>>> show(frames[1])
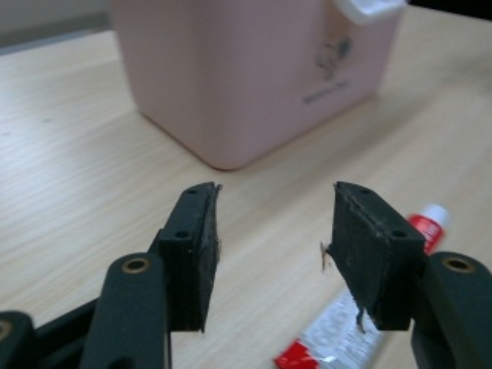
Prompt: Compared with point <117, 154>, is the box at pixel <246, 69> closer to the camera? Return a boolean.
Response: True

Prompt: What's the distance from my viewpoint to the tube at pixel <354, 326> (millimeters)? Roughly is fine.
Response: It's 143 millimeters away.

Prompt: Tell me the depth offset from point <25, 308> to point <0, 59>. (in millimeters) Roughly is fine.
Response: by 249 millimeters

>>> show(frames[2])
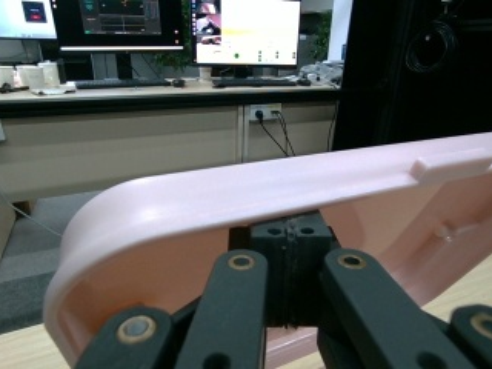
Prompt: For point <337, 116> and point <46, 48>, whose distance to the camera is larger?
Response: Point <46, 48> sits farther back.

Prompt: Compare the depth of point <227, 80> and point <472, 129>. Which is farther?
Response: The farther one is point <227, 80>.

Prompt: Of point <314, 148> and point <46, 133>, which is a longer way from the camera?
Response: My answer is point <314, 148>.

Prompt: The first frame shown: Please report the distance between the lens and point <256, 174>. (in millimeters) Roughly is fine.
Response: Roughly 245 millimeters.

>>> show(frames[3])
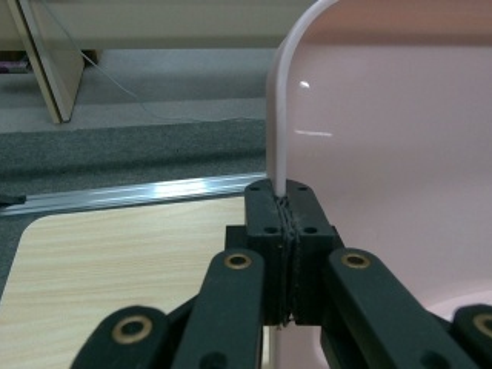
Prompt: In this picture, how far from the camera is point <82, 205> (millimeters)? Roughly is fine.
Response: Estimated at 1134 millimeters.

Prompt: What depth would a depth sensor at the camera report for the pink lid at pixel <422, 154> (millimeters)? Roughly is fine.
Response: Around 177 millimeters.

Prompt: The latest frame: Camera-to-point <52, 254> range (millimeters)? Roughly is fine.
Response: It's about 324 millimeters away.

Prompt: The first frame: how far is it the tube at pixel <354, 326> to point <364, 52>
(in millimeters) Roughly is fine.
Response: Straight line: 223 millimeters.

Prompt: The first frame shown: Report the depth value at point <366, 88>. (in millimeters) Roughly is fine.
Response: Maybe 315 millimeters.

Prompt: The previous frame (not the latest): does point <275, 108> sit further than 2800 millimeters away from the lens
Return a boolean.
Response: False

